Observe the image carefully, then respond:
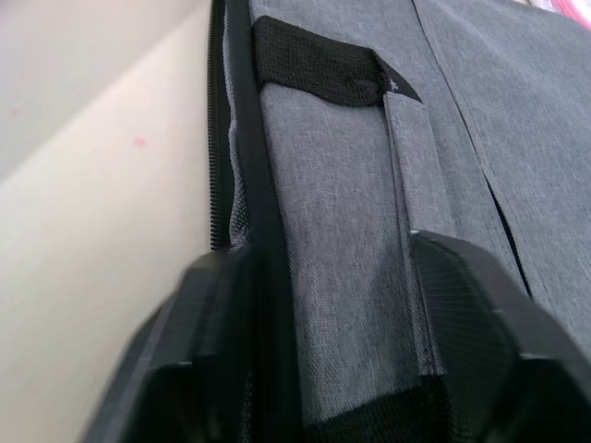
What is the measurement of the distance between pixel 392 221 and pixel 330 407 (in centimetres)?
5.3

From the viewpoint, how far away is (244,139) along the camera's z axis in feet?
0.339

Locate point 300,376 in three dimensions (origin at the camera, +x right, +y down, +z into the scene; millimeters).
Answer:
(1, 36, 82)

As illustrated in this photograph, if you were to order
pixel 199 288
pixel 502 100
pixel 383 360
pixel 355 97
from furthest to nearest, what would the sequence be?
1. pixel 502 100
2. pixel 355 97
3. pixel 383 360
4. pixel 199 288

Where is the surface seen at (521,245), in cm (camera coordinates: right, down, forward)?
(7.4, 0.9, 11.8)

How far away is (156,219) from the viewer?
0.369ft

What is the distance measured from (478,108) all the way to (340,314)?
0.110m

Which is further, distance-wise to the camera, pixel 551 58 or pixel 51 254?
pixel 551 58

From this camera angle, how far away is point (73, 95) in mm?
123

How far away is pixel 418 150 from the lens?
12.0 centimetres

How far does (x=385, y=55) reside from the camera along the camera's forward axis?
0.477 ft

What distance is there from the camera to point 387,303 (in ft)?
0.313

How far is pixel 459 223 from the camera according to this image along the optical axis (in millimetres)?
116

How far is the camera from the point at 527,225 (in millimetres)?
123

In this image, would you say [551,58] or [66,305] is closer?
[66,305]

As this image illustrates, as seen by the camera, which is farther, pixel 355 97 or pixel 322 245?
pixel 355 97

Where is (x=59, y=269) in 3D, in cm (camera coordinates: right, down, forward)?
(-6.2, 1.3, 9.6)

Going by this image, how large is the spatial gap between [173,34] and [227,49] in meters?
0.050

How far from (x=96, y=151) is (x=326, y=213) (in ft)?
0.253

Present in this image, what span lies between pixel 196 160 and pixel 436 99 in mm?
96

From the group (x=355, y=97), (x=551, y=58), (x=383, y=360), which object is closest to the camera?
(x=383, y=360)

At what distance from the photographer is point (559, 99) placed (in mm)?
167

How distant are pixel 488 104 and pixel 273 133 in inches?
3.93
